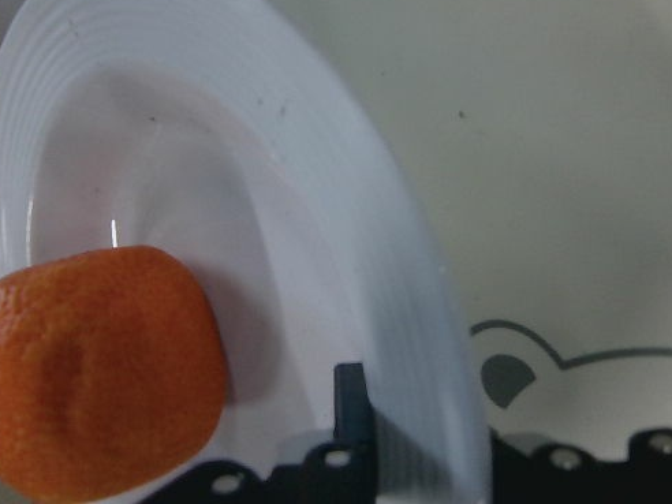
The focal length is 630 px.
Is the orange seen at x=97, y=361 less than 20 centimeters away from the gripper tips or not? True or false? True.
